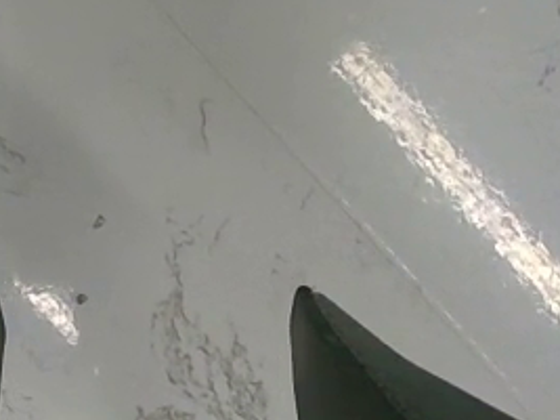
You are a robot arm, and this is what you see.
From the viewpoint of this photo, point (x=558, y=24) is 238 mm away.
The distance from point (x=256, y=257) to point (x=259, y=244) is 4 mm.
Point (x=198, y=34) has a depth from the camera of 221 mm.
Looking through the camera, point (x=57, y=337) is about 228 mm away.
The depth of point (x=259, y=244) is 234 mm.
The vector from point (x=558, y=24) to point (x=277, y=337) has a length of 116 mm.
